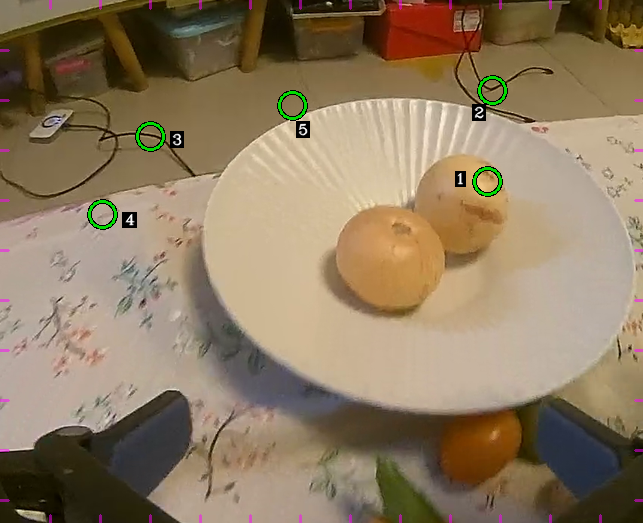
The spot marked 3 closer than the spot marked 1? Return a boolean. False
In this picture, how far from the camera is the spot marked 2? Approx. 104.4 cm
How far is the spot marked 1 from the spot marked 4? Approx. 21.4 cm
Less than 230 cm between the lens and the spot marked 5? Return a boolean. True
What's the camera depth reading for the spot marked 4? Approx. 31.0 cm
